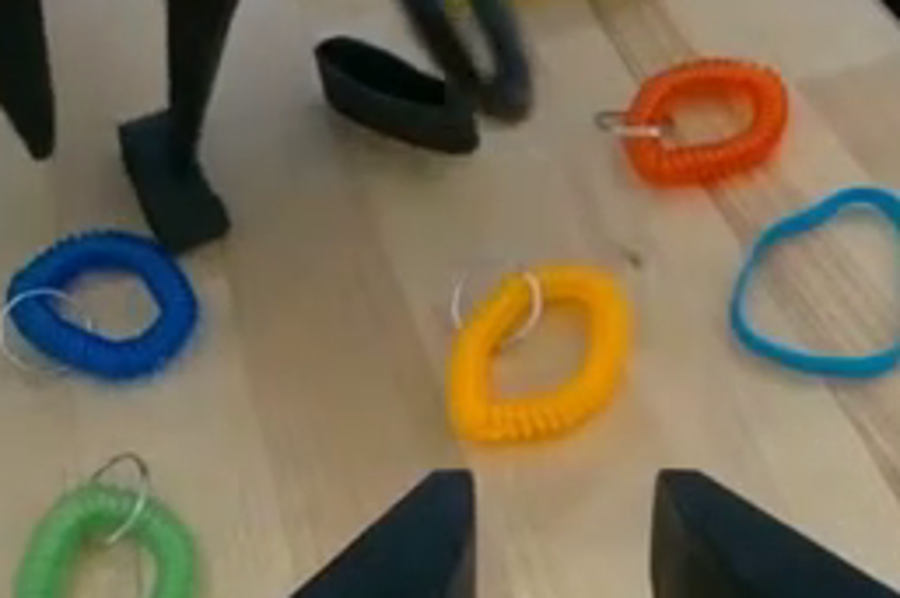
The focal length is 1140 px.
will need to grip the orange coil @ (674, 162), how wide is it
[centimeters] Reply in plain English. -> In reality, the orange coil @ (674, 162) is 5.4cm wide.
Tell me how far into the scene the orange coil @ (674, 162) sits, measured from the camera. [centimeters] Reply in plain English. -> The orange coil @ (674, 162) has a depth from the camera of 33.4cm.
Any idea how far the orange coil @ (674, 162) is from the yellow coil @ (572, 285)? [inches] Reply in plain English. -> The segment joining the orange coil @ (674, 162) and the yellow coil @ (572, 285) has a length of 2.2in.
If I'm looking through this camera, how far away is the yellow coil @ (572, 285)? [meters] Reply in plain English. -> The distance between the lens and the yellow coil @ (572, 285) is 0.308m.
